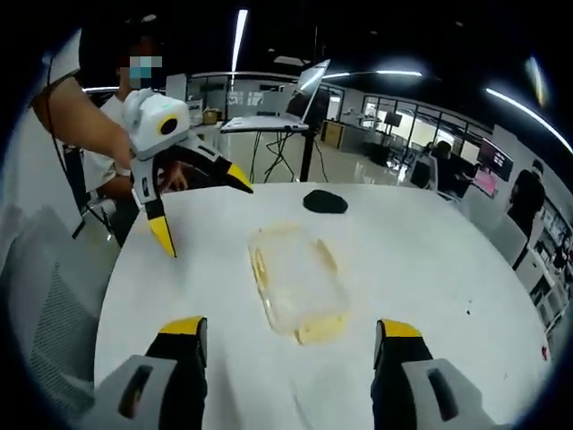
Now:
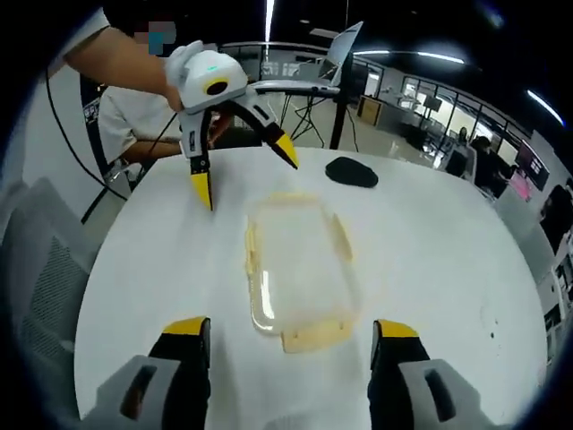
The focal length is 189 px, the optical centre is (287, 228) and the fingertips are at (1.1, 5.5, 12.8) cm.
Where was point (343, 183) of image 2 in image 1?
[320, 212]
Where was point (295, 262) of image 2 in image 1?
[294, 277]
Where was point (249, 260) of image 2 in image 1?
[259, 278]
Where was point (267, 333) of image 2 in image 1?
[282, 332]
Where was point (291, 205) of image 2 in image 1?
[281, 235]
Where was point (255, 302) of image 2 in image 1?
[269, 309]
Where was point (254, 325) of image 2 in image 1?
[271, 327]
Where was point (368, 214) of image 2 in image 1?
[345, 235]
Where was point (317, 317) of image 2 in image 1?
[317, 315]
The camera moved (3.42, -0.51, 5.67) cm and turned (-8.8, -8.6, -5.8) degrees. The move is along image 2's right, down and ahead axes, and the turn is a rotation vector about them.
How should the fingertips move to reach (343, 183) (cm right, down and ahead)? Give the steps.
Same point in image 1: (320, 212)
Lens distortion: too large to triangulate
Estimated depth ≈ 32.1 cm
Right of the camera ≈ 9.9 cm
Down from the camera ≈ -8.1 cm
From the fingertips = (right, down, depth) - fingertips = (9.9, -8.1, 32.1) - (1.1, 5.5, 12.8) = (8.8, -13.6, 19.3) cm
Between the fingers? no
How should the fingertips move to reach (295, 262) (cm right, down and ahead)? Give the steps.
Same point in image 1: (294, 277)
Lens distortion: small
Corrected for the turn = (294, 277) rotated by (8.8, 8.6, 5.8) degrees = (319, 249)
Shift in x = 319 - 295 = 24 px
Pixels from centre = 319 - 287 = 32 px
Depth = (focal length × move right - pixels from centre × move ahead) / shift = (189 × 3.42 - 32 × 5.67) / 24 = (646.38 - 181.44) / 24 = 464.94 / 24 = 19.4 cm
Right of the camera = (x - centre x) × depth / focal length = (295 - 287) × 19.4 / 189 = 0.8 cm
Down from the camera = (y - centre y) × depth / focal length = (262 - 228) × 19.4 / 189 = 3.5 cm
From the fingertips = (right, down, depth) - fingertips = (0.8, 3.5, 19.4) - (1.1, 5.5, 12.8) = (-0.3, -2.0, 6.6) cm
Between the fingers? no
